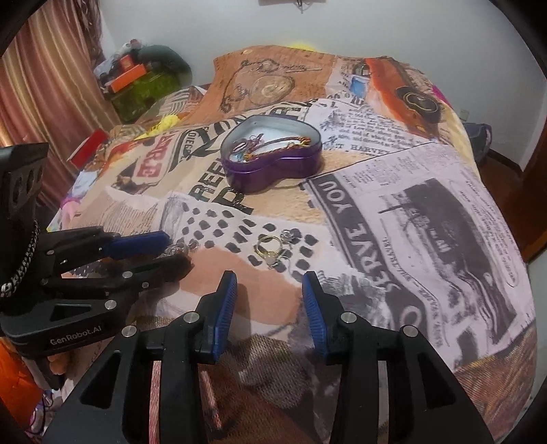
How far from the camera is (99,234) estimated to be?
0.440 ft

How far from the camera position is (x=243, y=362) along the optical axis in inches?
3.63

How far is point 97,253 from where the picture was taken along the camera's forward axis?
4.93 inches

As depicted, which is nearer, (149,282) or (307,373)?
(307,373)

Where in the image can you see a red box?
(87, 147)

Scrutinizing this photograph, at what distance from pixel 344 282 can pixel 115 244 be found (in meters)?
0.17

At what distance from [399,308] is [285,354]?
6.8 cm

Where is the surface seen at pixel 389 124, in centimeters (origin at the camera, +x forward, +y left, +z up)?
(23.2, -17.0, 14.0)

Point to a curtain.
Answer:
(51,68)

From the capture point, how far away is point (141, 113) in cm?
121.9

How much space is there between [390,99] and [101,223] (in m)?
0.68

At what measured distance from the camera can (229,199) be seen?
0.638 ft

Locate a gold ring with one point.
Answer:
(270, 251)

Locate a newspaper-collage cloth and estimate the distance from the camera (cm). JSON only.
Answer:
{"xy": [427, 222], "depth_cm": 14.0}

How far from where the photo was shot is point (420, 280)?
0.374 feet

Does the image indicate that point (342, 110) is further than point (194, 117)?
No

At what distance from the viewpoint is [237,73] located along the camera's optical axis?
1.626 ft

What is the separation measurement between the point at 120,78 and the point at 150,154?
4.488 feet

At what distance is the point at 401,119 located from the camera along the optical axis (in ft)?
1.28

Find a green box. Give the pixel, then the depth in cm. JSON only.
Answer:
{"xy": [144, 92], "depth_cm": 110.6}

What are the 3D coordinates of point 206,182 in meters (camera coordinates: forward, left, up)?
(0.207, 0.062, 0.044)

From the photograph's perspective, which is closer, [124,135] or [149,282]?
[149,282]
